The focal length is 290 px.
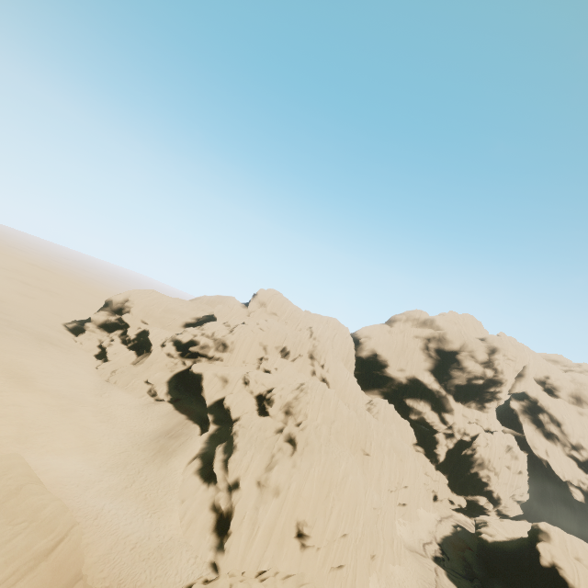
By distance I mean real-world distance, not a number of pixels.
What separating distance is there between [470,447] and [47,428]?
70723 mm

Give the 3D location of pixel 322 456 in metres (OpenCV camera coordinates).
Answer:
(2.90, 16.78, 30.42)

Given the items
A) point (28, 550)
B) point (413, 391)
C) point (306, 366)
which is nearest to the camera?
point (28, 550)

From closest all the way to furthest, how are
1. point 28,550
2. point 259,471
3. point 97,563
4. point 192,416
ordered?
point 28,550 < point 97,563 < point 259,471 < point 192,416

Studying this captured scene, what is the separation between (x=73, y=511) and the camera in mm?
22156

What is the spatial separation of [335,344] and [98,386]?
150ft

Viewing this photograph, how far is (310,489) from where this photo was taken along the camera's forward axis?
27766 mm

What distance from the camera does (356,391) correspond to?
190ft

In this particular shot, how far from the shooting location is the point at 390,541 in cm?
3809

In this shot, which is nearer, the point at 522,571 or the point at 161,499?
the point at 161,499

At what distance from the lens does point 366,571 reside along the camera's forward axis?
101 feet

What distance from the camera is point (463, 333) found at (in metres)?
79.4

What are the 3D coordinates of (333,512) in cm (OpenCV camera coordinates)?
(369, 2014, 2714)

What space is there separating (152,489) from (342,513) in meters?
17.8

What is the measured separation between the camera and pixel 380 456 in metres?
43.7

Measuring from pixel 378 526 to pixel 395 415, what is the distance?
30.8 m

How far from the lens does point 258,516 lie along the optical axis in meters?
25.0

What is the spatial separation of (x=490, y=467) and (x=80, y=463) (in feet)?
233

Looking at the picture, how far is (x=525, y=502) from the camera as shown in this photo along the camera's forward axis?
2507 inches

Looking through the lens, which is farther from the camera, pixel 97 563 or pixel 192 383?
pixel 192 383

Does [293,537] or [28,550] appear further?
[293,537]

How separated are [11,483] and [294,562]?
71.0ft

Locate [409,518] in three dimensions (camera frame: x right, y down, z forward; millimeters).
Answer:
(18886, 36794, 48156)
